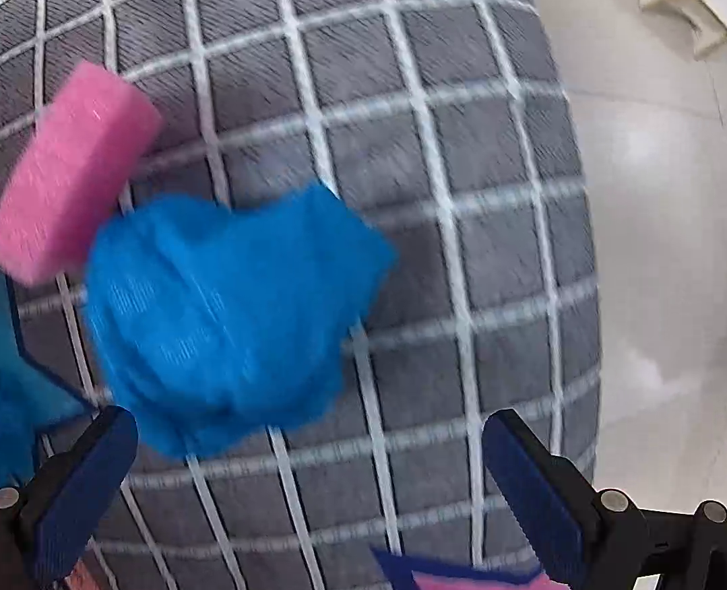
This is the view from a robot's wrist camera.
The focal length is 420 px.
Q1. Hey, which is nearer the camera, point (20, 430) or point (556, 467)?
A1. In this photo, of point (20, 430) and point (556, 467), the one closer to the camera is point (556, 467).

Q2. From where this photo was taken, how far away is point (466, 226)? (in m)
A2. The depth at point (466, 226) is 0.161 m.

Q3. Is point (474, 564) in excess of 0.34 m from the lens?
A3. No

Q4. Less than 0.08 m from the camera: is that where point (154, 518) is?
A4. No

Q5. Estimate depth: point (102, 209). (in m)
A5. Point (102, 209) has a depth from the camera of 0.131 m.

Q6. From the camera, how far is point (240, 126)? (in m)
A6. In this image, the depth of point (240, 126) is roughly 0.146 m.

